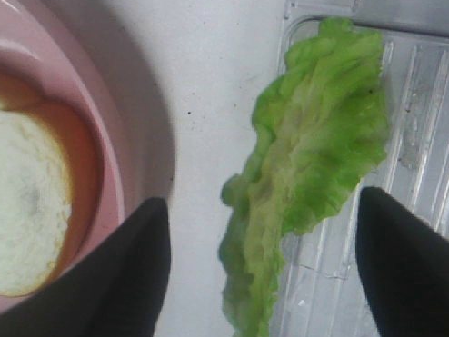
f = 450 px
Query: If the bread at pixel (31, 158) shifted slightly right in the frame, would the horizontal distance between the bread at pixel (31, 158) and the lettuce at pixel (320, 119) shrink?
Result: yes
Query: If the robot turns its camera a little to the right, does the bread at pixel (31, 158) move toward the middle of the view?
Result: no
